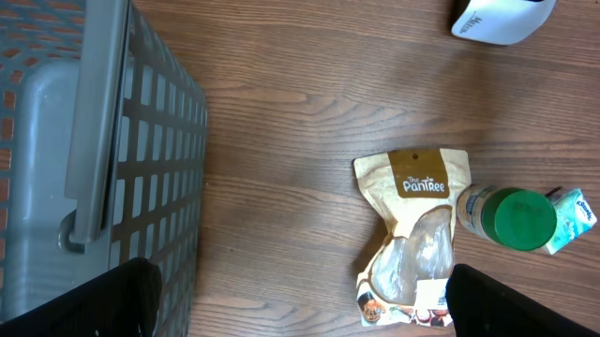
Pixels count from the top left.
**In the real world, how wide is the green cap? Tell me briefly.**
73 mm, roughly.

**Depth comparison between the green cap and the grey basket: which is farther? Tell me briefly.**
The green cap, I'd say.

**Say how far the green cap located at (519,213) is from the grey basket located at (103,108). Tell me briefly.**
377 mm

